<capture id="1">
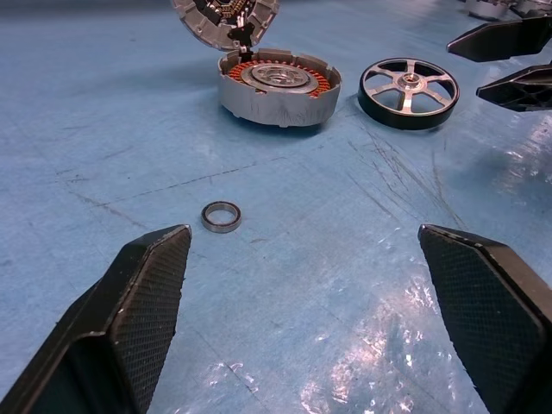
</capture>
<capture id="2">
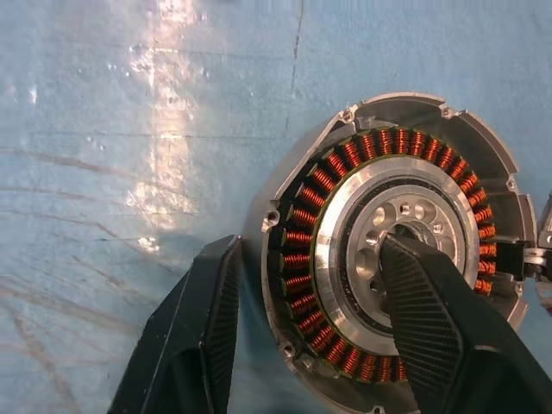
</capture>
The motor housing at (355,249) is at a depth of 3.9 in.
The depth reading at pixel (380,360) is 4.0 in.
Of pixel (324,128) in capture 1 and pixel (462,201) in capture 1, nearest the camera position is pixel (462,201) in capture 1.
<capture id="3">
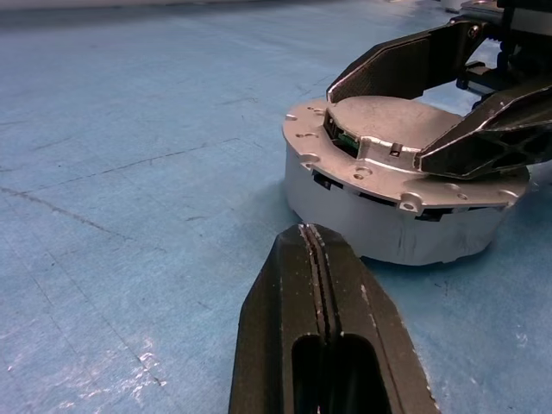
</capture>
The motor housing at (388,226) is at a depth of 4.7 in.
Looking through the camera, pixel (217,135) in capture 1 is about 9.3 in away.
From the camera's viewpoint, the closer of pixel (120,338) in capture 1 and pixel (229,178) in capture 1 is pixel (120,338) in capture 1.
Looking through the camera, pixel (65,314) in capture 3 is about 4.2 in away.
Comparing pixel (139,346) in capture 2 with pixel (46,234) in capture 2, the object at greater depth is pixel (46,234) in capture 2.
